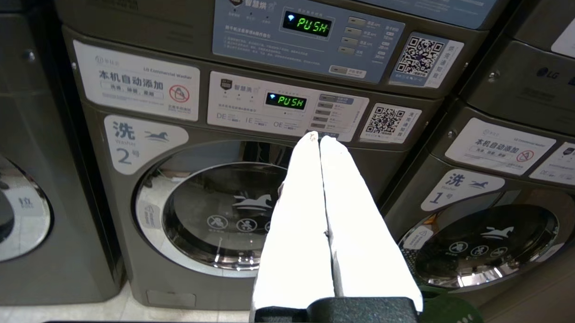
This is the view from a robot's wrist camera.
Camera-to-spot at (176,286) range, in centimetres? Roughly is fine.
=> 101 centimetres
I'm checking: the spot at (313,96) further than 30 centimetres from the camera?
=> Yes
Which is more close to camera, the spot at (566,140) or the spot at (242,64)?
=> The spot at (242,64)
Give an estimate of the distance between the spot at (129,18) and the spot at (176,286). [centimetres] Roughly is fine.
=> 85 centimetres
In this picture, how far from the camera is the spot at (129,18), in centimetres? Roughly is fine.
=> 44 centimetres
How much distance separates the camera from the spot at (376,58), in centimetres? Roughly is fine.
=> 50 centimetres
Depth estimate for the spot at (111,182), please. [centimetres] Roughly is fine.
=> 67 centimetres
